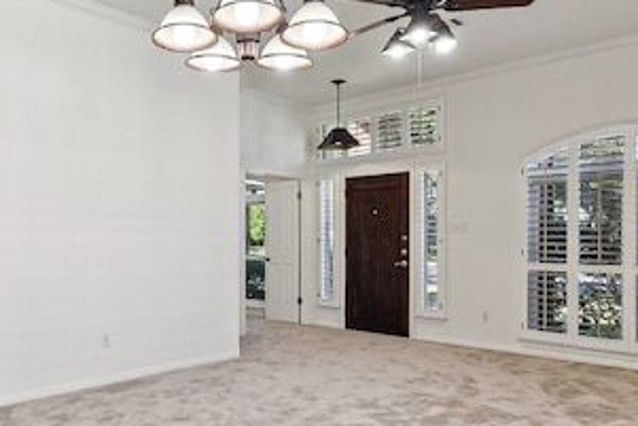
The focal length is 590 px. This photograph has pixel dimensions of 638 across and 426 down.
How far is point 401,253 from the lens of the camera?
25.1 ft

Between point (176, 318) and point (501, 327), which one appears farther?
point (501, 327)

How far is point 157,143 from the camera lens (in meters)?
5.18

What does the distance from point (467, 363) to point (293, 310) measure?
3118mm

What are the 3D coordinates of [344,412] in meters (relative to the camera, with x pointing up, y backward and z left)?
(-1.40, -4.20, -0.15)

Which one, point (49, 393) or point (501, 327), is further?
point (501, 327)

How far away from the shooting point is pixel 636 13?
5566 millimetres

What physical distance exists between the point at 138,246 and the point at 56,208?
0.86 meters

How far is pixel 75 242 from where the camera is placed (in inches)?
175

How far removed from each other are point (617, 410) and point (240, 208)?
364cm

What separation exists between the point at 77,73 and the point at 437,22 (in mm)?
2709

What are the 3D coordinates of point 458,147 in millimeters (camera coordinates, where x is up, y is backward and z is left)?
(742, -7276, -1538)

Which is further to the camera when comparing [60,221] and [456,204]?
[456,204]

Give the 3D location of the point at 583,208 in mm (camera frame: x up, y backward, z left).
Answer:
(23, -6432, -2546)

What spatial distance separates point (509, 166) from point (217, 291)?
11.4 feet

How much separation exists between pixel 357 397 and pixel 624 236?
3.20 metres

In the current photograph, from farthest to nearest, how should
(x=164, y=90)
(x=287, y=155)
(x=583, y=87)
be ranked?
(x=287, y=155), (x=583, y=87), (x=164, y=90)

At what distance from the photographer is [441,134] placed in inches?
292

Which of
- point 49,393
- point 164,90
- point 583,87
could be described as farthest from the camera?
point 583,87

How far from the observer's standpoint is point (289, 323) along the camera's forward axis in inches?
333

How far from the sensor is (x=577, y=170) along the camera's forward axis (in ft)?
21.3

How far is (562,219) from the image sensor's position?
6.55 m

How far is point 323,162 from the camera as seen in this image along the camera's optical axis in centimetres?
851
